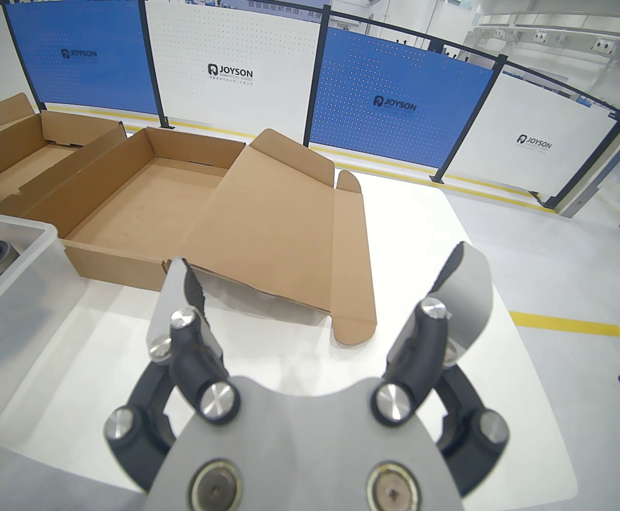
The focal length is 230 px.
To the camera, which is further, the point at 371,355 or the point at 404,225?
the point at 404,225

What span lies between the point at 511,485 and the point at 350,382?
191mm

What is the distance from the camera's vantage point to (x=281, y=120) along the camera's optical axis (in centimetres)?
224.0

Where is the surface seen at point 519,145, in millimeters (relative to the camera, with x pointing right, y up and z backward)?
(2011, 970, -2100)

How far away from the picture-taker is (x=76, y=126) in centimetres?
45.0

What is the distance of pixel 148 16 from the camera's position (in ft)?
5.583

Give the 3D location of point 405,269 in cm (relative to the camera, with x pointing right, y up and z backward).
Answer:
(16.0, -3.8, -38.7)

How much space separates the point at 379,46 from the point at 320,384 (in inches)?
92.54

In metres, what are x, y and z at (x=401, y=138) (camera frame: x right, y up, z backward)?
(0.905, 1.066, -2.241)

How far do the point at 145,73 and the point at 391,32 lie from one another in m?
2.197

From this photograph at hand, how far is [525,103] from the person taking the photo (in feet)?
6.066

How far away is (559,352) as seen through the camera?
1180mm

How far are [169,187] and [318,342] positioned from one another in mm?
392

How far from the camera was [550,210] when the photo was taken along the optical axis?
2.368 meters

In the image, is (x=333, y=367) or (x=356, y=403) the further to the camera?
(x=333, y=367)

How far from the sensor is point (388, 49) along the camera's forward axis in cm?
175.3

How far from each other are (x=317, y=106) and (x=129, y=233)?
221.9cm

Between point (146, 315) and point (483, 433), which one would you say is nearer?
point (483, 433)

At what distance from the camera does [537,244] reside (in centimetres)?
187.1

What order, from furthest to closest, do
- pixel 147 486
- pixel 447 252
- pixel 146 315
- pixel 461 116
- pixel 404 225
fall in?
pixel 461 116, pixel 404 225, pixel 447 252, pixel 146 315, pixel 147 486

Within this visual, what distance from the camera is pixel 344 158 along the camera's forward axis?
7.790ft

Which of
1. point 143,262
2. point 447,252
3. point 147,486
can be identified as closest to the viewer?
point 147,486

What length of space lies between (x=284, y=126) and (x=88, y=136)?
2075 millimetres
